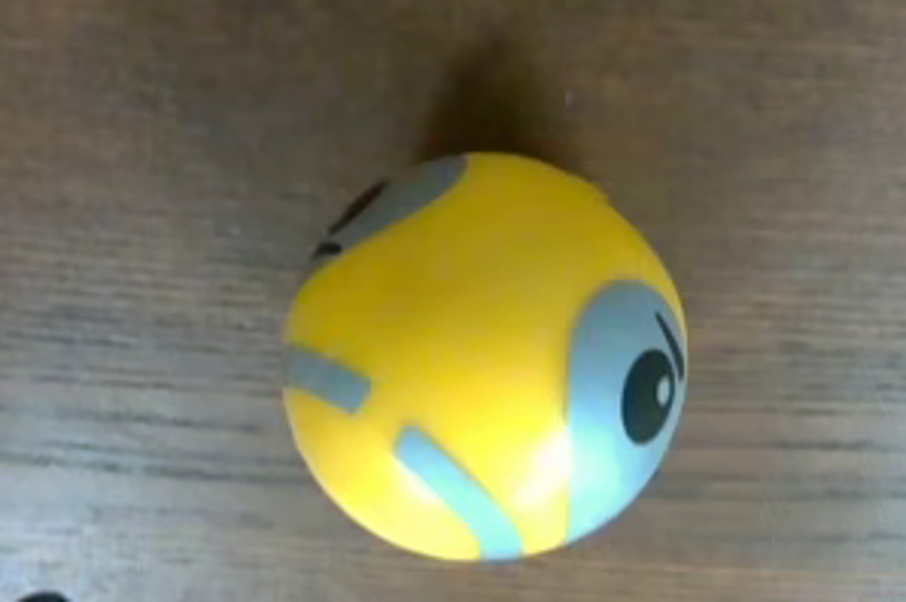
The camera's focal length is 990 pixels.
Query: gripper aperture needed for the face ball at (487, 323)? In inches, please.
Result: 2.0
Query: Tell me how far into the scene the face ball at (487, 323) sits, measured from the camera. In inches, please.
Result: 4.7
